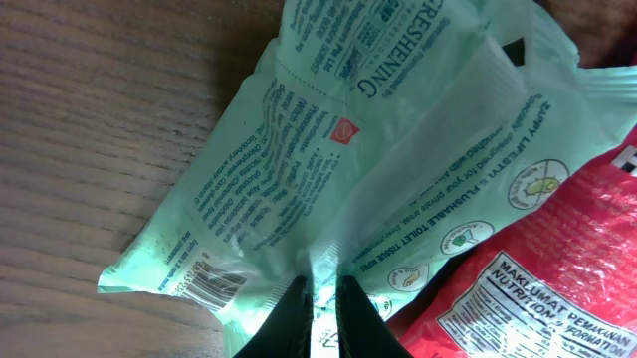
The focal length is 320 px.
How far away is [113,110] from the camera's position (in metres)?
0.088

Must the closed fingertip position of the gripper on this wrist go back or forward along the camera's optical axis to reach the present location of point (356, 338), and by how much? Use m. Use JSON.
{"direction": "back", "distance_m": 0.035}

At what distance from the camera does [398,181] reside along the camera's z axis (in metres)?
0.079

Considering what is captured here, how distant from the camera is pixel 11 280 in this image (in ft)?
0.352

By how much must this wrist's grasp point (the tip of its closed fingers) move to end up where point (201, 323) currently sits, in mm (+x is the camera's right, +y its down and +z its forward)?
(-43, 19, 22)

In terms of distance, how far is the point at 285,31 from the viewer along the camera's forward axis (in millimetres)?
74

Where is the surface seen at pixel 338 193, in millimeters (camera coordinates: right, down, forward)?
(4, 4, 81)

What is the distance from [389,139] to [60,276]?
116 mm

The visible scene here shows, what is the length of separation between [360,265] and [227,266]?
0.122 feet

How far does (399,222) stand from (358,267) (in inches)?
0.68

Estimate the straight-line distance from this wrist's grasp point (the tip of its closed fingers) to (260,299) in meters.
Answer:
0.017

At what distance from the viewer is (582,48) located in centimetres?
8.6

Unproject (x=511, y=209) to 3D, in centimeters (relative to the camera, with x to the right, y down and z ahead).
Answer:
(4.6, 0.7, 7.8)

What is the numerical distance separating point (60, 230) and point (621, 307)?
0.161 m

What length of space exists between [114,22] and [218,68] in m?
0.027

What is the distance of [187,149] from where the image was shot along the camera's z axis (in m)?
0.093

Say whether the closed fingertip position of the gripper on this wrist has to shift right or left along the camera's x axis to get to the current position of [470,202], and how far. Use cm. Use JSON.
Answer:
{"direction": "right", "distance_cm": 3.7}

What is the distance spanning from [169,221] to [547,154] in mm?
96

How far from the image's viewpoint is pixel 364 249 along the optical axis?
0.087 meters

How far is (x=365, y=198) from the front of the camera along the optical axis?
0.264 feet

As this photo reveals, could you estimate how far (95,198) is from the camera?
9.7cm

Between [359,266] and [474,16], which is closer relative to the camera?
[474,16]

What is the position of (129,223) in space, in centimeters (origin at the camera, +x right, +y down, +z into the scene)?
(-6.0, 1.4, 10.1)
